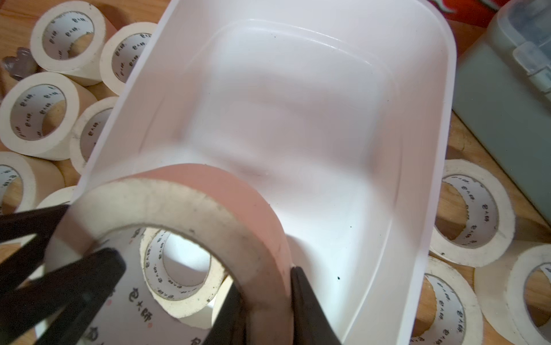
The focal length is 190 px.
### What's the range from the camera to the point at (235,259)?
68mm.

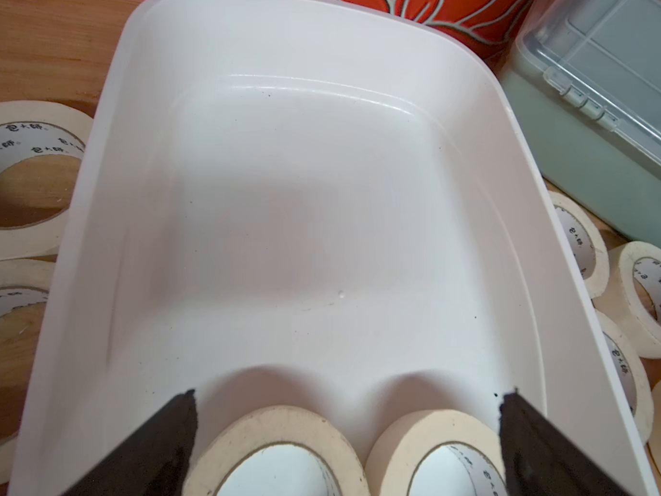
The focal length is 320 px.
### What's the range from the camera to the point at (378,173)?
336mm.

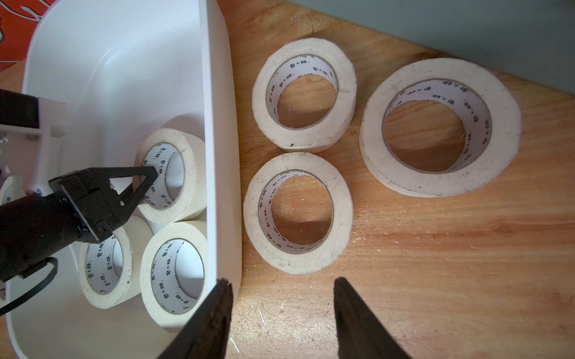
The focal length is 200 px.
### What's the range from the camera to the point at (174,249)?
277mm.

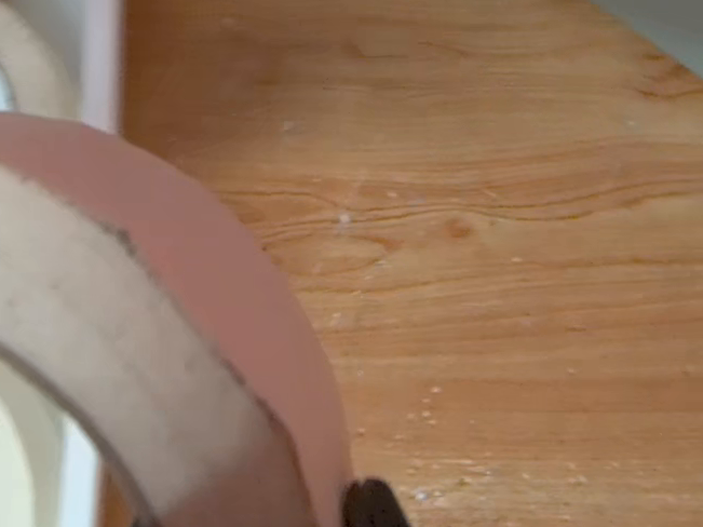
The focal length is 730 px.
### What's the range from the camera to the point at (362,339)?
305mm.

